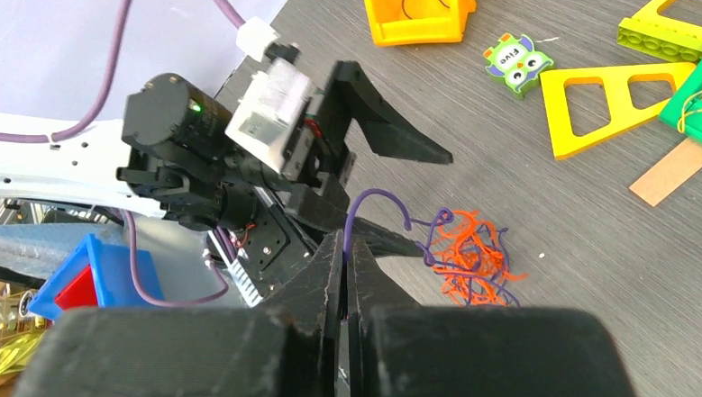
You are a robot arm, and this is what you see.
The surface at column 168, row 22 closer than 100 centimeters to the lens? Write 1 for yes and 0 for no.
1
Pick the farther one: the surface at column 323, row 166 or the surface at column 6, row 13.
surface at column 6, row 13
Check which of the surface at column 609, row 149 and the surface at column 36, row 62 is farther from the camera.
surface at column 36, row 62
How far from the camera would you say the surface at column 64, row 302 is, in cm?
68.8
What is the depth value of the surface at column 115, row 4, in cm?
59.7
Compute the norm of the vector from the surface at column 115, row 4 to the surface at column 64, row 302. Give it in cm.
51.5
